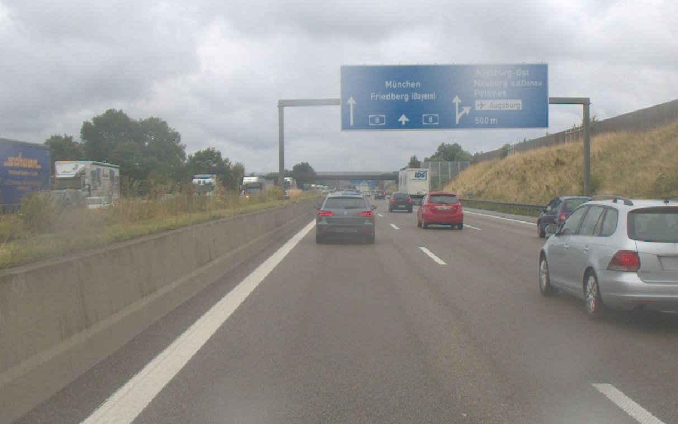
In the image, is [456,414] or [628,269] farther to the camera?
[628,269]

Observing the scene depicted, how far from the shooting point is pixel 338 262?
19429 millimetres

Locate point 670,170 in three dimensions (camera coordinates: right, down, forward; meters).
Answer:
(19.71, -2.33, 52.90)

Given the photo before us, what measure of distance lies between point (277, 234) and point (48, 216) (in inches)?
591

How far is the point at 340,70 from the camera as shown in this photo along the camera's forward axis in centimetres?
6082

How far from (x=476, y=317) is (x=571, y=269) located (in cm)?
181

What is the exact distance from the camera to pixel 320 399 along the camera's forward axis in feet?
21.8

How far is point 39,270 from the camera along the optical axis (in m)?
6.93

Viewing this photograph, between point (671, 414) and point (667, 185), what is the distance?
147ft

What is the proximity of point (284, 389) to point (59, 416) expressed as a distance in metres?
1.72

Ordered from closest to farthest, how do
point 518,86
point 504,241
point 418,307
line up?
point 418,307
point 504,241
point 518,86

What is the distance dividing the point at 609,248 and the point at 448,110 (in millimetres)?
51016

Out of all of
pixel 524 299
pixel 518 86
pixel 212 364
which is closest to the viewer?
pixel 212 364

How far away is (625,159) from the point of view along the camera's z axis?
68.0 metres

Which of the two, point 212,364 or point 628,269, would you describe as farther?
point 628,269

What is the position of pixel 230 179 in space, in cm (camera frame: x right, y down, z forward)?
(-428, -120, 3566)

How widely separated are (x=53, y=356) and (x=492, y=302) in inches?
283

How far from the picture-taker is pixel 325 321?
34.6 feet

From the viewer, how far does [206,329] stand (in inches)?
395

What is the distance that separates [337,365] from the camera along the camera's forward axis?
8169 millimetres

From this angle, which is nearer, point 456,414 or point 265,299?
point 456,414

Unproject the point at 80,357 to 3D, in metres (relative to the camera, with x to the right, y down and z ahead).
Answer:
(-2.10, 1.12, 7.42)

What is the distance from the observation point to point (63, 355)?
7015 mm
